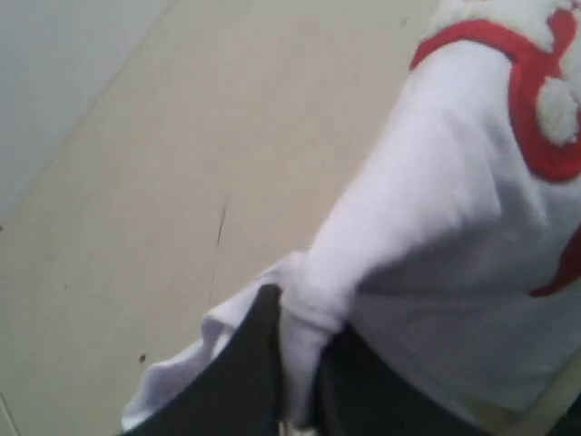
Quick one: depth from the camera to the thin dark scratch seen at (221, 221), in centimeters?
51.5 cm.
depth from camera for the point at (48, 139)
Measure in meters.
0.686 m.
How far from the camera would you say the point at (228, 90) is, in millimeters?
586 mm.
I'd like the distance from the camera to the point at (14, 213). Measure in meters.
0.705 m.
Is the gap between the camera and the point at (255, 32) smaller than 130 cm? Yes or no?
Yes.
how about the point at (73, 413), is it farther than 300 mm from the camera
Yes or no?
Yes.
